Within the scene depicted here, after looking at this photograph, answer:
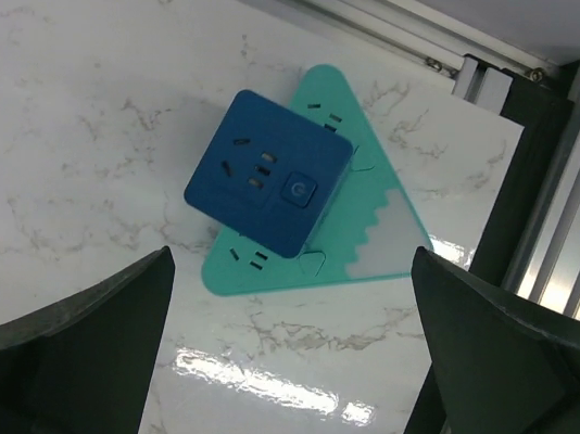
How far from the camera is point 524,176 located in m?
0.303

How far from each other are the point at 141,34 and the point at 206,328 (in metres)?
0.193

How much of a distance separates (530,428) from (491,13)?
0.988 feet

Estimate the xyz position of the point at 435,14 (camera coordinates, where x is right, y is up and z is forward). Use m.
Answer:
(0.104, 0.145, 0.296)

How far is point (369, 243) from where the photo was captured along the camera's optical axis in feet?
0.788

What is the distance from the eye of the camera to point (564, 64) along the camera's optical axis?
1.069 ft

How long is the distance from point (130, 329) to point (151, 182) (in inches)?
6.75

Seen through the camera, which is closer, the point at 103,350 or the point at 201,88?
the point at 103,350

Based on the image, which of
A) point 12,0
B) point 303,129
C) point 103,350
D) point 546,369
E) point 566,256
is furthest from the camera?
point 566,256

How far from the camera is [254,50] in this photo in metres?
0.270

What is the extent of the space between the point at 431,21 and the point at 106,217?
26.1 centimetres

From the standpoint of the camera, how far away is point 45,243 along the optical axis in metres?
0.268

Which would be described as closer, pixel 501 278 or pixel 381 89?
pixel 381 89

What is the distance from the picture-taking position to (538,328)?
80 mm

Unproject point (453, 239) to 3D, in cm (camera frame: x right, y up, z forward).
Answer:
(11.3, -1.5, 29.3)

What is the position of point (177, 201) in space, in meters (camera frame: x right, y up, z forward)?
(-0.072, 0.010, 0.273)

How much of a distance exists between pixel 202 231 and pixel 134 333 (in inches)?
6.38

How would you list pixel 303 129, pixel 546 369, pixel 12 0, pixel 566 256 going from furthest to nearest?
pixel 566 256 → pixel 12 0 → pixel 303 129 → pixel 546 369

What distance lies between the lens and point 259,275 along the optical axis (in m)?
0.246

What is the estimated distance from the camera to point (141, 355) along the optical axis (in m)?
0.122

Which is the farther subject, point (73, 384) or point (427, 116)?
point (427, 116)

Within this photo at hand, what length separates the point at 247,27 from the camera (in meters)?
0.268

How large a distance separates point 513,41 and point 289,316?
264mm
